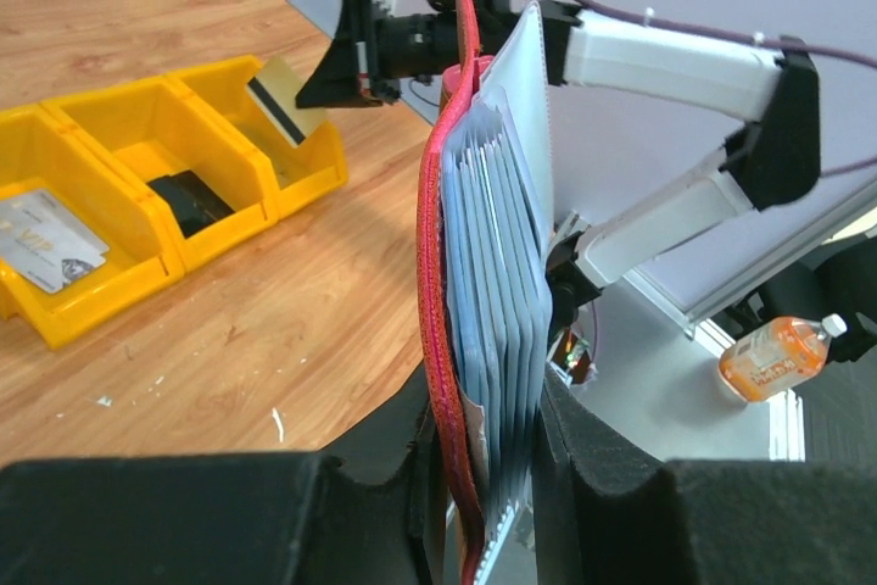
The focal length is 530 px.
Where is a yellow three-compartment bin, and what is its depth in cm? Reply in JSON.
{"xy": [85, 145], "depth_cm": 44.9}
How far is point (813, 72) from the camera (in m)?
0.408
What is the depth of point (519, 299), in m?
0.098
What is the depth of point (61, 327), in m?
0.401
